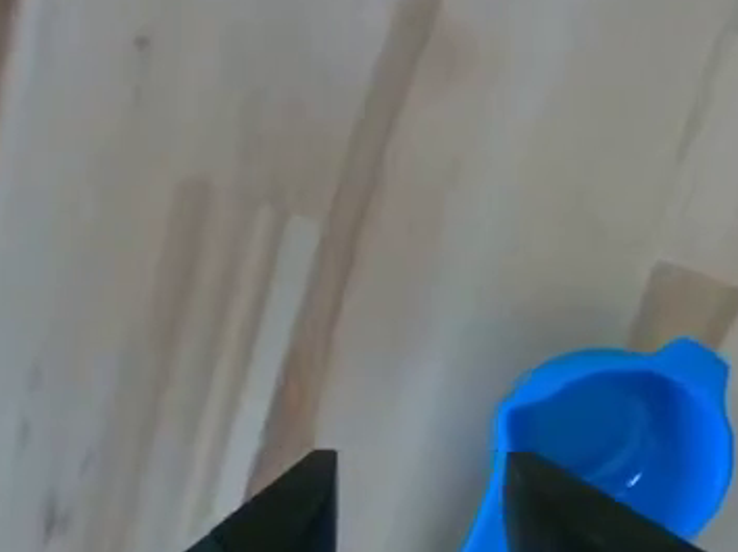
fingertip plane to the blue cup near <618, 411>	71 millimeters
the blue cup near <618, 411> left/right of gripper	right
